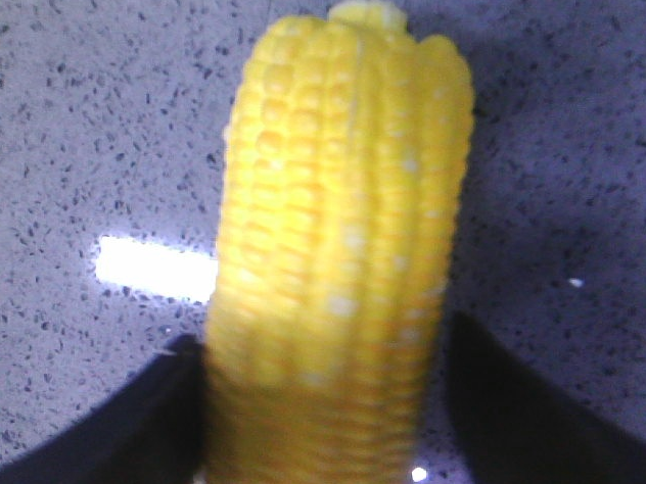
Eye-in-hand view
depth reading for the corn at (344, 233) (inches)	3.7
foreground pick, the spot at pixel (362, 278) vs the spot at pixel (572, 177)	spot at pixel (362, 278)
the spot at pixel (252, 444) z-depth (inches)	3.9
